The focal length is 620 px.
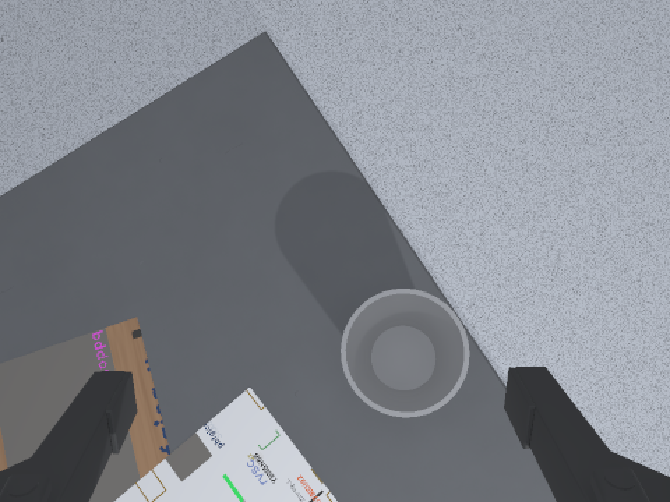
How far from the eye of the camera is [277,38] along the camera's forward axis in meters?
1.565

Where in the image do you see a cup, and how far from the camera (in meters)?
(405, 353), 0.457 meters

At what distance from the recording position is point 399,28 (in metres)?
1.536

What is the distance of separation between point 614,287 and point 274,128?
1.085 meters

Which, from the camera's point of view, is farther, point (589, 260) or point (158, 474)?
point (589, 260)

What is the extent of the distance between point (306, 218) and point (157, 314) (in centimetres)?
14.1

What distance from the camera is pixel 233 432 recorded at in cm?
46.1

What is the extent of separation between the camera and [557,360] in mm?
1334

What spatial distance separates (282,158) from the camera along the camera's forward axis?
504 mm

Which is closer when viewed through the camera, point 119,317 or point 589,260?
point 119,317

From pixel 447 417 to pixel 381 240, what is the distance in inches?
5.52

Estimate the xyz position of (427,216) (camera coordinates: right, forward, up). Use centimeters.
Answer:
(21.3, 142.9, 7.9)

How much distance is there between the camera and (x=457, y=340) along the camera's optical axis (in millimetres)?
381

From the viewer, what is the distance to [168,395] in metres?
0.472

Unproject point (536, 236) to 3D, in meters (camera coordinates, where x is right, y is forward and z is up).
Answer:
(0.451, 1.394, 0.033)

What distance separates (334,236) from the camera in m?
0.486

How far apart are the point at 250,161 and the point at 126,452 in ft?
0.811

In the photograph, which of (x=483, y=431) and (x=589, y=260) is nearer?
(x=483, y=431)
